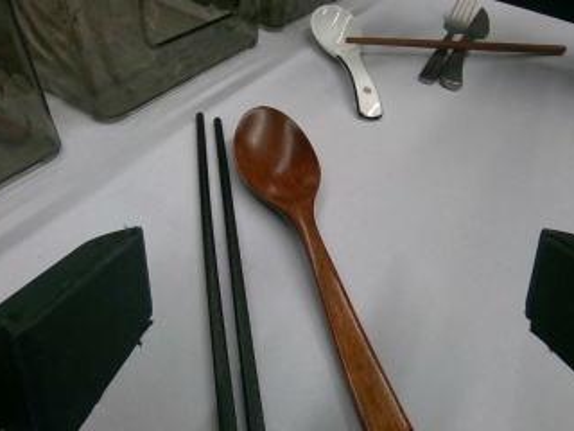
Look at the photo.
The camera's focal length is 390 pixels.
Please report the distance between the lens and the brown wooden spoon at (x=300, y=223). About 16.9 cm.
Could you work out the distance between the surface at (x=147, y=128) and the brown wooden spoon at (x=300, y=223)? Looks like 10.9 cm.
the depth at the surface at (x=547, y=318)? Roughly 7.6 cm.
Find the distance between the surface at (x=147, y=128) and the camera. 21.7 cm.
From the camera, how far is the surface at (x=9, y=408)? 5.5 cm, roughly.
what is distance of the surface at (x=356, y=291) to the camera Its depth is about 16.0 cm.
